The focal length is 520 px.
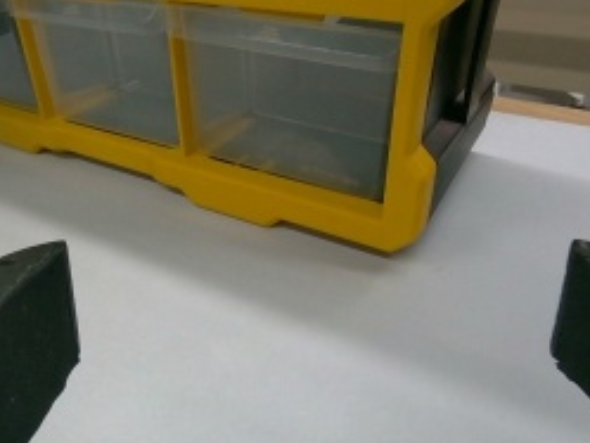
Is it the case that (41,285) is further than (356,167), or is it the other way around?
(356,167)

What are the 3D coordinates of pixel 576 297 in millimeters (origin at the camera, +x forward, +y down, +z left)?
(91, 13, -48)

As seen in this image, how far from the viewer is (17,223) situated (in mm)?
272

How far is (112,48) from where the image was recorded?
28.4cm

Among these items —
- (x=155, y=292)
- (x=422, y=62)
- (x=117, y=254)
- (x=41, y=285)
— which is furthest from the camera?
(x=117, y=254)

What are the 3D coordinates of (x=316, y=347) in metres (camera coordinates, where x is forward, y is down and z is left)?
(0.200, 0.049, -0.008)

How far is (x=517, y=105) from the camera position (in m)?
0.47

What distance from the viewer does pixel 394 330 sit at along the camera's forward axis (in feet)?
0.68

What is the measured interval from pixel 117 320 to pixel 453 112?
0.616 feet

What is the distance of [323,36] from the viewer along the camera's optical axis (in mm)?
207

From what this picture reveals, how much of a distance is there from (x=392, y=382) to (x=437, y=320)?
3.9 cm

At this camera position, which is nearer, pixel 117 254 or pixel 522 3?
pixel 117 254

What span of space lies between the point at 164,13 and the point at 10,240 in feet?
0.46

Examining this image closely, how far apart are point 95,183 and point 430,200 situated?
199 mm

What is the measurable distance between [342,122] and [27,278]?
0.18 m

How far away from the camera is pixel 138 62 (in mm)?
279

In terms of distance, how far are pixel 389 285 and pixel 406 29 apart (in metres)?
0.11

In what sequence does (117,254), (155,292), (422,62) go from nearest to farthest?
(422,62), (155,292), (117,254)

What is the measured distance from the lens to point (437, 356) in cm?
19.6

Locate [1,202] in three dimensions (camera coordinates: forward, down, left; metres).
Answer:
(0.292, -0.011, 0.172)

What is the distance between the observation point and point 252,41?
0.725ft

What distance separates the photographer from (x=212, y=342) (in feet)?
0.66

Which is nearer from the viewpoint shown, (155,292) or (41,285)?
(41,285)
